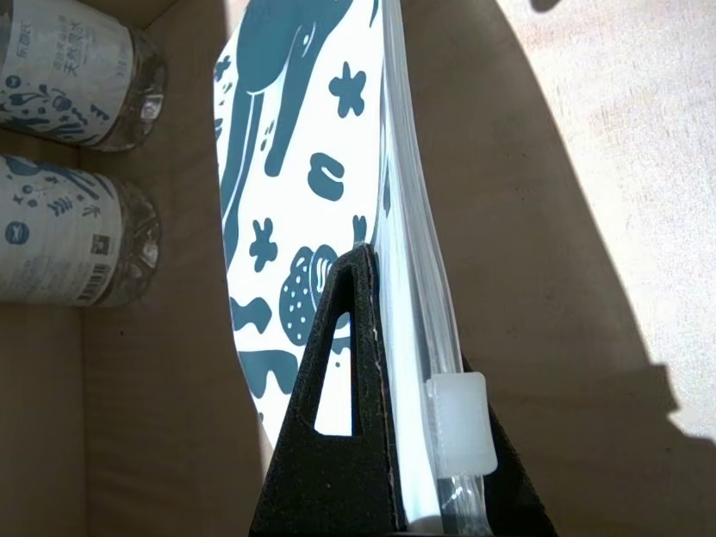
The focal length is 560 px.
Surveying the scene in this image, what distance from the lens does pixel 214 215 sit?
0.872 feet

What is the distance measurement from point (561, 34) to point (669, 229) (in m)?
0.068

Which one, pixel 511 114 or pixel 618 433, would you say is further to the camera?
pixel 511 114

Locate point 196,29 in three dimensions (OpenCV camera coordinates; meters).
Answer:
(-0.084, -0.124, 0.291)

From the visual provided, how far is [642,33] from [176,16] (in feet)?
0.781

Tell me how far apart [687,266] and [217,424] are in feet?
0.633

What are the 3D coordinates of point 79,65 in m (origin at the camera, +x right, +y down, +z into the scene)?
(-0.131, -0.096, 0.260)

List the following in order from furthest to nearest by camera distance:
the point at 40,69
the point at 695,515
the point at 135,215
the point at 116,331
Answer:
1. the point at 116,331
2. the point at 135,215
3. the point at 40,69
4. the point at 695,515

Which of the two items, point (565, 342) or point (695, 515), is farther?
point (565, 342)

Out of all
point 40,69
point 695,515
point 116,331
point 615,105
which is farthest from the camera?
point 116,331

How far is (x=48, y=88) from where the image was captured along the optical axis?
254 millimetres

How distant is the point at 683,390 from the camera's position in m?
0.145

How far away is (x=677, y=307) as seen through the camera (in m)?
0.148

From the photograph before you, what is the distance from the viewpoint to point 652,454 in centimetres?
14.7

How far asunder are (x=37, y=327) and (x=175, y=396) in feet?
0.348

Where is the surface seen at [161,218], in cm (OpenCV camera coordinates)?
(-10.3, -2.6, 29.3)

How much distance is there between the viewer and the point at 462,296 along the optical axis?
18.4 cm

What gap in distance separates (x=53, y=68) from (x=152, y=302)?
0.395 feet

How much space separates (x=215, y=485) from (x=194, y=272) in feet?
0.328

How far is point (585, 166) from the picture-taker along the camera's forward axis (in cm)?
16.5

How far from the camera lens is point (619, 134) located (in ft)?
0.528

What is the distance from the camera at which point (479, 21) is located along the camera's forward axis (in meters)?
0.191
